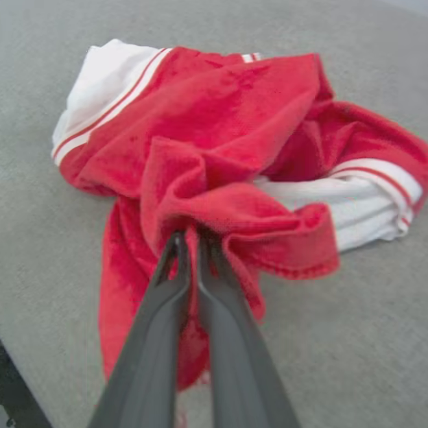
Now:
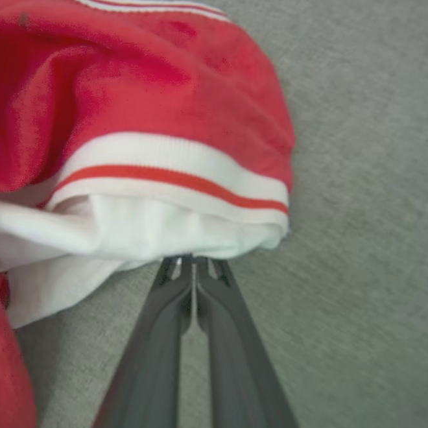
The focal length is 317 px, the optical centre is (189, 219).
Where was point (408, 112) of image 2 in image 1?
out of view
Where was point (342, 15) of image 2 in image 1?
out of view
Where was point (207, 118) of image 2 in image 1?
[415, 157]
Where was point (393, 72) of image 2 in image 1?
out of view
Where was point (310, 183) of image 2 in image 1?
out of view
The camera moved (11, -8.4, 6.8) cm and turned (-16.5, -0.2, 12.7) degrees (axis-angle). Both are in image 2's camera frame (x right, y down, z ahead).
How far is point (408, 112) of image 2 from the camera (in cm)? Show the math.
Same point in image 1: out of view, so can't triangulate
Depth by eye ≈ 11.4 cm
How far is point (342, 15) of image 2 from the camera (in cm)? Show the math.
Same point in image 1: out of view, so can't triangulate
Depth by eye ≈ 12.5 cm
